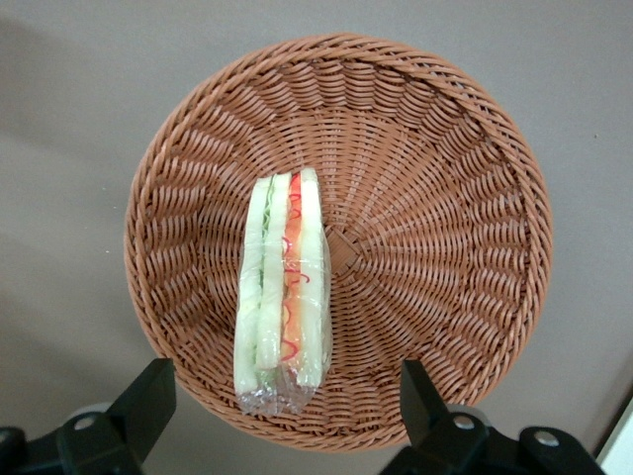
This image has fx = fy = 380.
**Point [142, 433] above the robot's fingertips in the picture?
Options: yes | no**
no

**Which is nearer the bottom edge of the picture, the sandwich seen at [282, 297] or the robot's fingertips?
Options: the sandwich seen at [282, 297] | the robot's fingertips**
the robot's fingertips

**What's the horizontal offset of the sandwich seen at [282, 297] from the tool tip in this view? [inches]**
0.3 inches to the left.

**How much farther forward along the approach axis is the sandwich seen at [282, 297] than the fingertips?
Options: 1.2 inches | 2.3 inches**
2.3 inches

